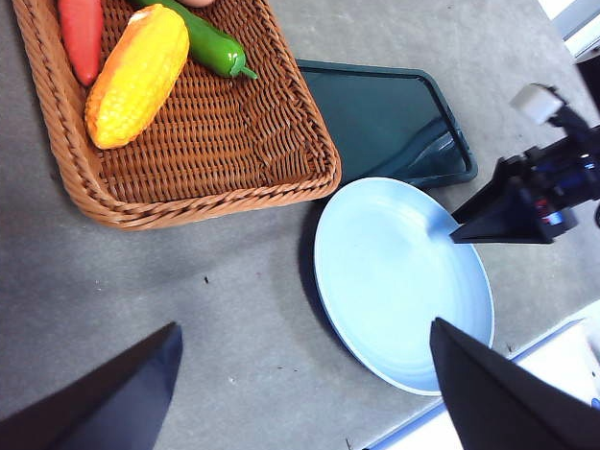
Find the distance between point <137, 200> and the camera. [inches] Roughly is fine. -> 12 in
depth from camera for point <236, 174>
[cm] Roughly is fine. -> 36 cm
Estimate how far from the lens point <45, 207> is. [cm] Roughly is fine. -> 29 cm
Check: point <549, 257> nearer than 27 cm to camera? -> Nope
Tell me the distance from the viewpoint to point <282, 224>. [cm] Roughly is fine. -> 38 cm
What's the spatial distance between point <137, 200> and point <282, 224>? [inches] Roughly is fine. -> 5 in
